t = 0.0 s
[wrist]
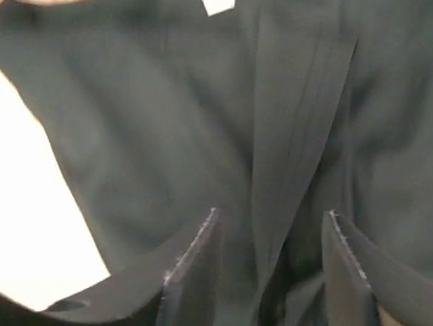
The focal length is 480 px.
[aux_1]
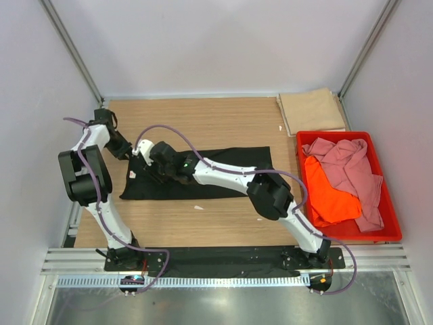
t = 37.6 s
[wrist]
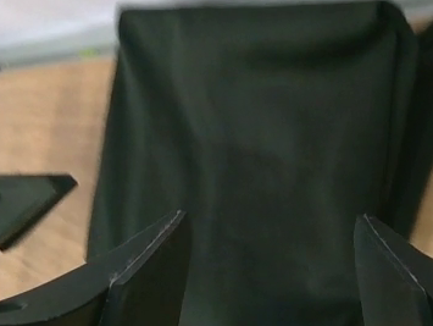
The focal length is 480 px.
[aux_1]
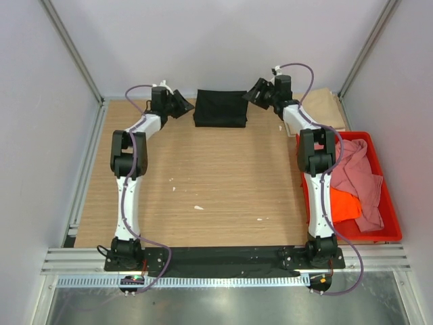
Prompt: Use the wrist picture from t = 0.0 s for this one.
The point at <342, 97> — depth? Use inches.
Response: 8.7

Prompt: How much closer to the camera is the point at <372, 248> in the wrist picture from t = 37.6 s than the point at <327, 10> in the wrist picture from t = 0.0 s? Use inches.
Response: 4.3

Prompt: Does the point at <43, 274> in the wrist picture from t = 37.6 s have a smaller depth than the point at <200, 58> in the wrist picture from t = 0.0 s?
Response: no

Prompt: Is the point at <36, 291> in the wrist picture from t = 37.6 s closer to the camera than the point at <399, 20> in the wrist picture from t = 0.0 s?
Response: yes

